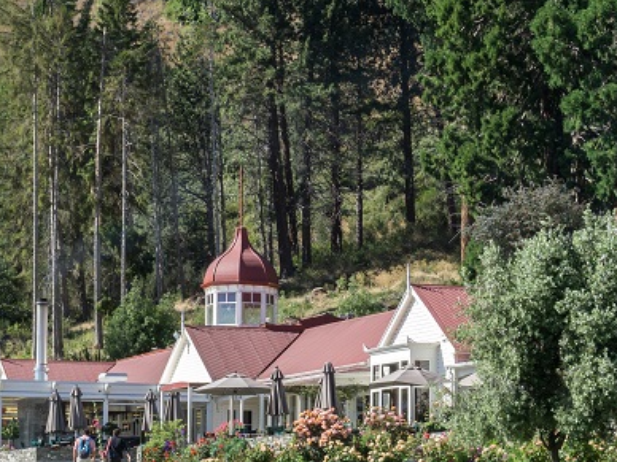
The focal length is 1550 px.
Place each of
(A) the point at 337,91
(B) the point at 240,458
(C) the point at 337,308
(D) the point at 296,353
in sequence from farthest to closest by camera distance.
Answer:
(A) the point at 337,91 > (C) the point at 337,308 > (D) the point at 296,353 > (B) the point at 240,458

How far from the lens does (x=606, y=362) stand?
2532 cm

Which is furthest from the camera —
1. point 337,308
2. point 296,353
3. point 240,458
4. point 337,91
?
point 337,91

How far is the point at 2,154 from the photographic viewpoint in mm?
72085

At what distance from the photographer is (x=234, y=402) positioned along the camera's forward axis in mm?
48508

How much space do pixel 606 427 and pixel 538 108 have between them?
1018 inches

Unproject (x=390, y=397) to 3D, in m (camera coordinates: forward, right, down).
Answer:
(43.05, 2.26, 4.63)

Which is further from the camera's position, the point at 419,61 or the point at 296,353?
the point at 419,61

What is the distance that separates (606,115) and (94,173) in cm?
2952

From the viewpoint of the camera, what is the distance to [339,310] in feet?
192

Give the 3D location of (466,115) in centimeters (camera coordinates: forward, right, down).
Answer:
(5117, 516, -379)

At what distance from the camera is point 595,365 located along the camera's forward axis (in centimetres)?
2550

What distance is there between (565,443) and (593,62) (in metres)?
22.9

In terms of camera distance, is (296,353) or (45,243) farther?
(45,243)

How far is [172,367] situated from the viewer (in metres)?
49.8

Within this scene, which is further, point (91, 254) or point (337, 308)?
point (91, 254)

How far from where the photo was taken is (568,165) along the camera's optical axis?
165 feet

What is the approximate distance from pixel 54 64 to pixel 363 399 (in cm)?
2616

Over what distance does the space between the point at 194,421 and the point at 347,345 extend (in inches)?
250

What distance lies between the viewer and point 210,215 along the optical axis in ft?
233

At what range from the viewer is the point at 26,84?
66003 mm

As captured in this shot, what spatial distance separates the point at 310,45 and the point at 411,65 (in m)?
6.58

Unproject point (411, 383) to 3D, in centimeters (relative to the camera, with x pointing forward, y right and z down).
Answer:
(3861, 254, 379)
